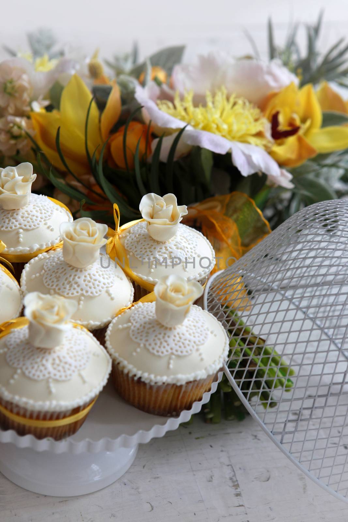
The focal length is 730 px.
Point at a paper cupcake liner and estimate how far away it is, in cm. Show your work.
Position in the image: (159, 393)
Edges: (115, 388), (201, 397)
Apparent span = sqrt((201 - 115)**2 + (397 - 388)**2) = 86 px
Actual span ~ 4.8 cm
Depth = focal length * actual span / apparent span = 730 * 4.8 / 86 = 40.7 cm
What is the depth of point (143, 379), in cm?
39.6
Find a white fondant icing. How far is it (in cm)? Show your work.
Position in the image: (167, 358)
Edges: (105, 341), (227, 351)
Apparent span = sqrt((227 - 105)**2 + (351 - 341)**2) = 122 px
Actual span ~ 6.7 cm
Depth = focal length * actual span / apparent span = 730 * 6.7 / 122 = 40.1 cm
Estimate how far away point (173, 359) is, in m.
0.40
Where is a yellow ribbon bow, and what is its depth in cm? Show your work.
Position in the image: (121, 250)
Edges: (113, 204), (148, 291)
Apparent span = sqrt((148 - 113)**2 + (291 - 204)**2) = 94 px
Actual span ~ 5.8 cm
Depth = focal length * actual span / apparent span = 730 * 5.8 / 94 = 45.0 cm
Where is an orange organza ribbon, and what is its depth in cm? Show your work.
Position in the image: (230, 236)
Edges: (226, 194), (237, 306)
Apparent span = sqrt((237 - 226)**2 + (306 - 194)**2) = 113 px
Actual span ~ 8.6 cm
Depth = focal length * actual span / apparent span = 730 * 8.6 / 113 = 55.6 cm
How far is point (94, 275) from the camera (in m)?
0.42
